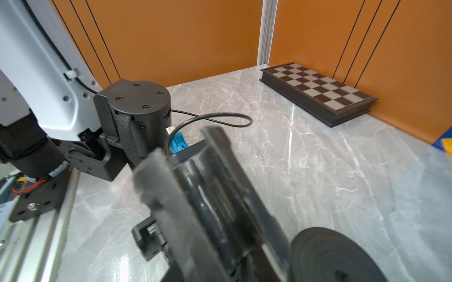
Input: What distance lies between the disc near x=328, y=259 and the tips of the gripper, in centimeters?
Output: roughly 18.4 centimetres
